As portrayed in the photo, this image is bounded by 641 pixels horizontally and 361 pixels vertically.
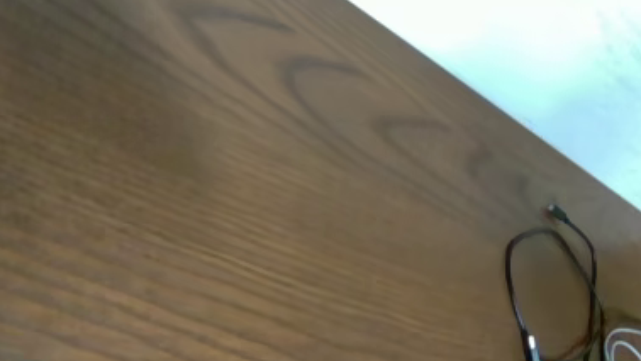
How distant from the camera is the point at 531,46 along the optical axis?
54.3 cm

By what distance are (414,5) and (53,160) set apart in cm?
34.3

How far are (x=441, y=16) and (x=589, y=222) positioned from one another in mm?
382

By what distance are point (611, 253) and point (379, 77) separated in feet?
1.506

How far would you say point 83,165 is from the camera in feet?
0.989

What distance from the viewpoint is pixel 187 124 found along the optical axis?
1.166 feet

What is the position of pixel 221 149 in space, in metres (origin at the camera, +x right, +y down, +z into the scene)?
(-0.067, -0.020, 0.369)

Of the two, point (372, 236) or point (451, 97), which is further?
point (451, 97)

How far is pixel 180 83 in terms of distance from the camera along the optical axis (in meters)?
0.359

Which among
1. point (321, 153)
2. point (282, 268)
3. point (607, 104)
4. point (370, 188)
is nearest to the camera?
point (282, 268)

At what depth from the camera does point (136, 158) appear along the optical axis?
12.79 inches

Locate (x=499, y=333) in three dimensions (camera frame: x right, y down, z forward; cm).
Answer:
(17.1, 14.8, 54.2)

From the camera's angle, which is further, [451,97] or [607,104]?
[607,104]

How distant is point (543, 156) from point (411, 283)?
1.031 ft

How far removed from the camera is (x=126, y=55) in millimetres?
336

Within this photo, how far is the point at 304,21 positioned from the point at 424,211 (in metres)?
0.197

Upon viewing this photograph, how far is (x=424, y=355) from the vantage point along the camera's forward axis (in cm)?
46.0

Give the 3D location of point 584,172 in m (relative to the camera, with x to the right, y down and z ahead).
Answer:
(0.346, -0.010, 0.760)

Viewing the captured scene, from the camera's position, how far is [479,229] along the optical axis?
558mm

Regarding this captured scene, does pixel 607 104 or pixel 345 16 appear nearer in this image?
pixel 345 16

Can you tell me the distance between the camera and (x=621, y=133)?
672mm

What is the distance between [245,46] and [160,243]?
0.164 m

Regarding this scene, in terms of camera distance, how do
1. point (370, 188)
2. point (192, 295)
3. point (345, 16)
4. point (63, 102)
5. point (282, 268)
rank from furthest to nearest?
point (345, 16)
point (370, 188)
point (282, 268)
point (192, 295)
point (63, 102)
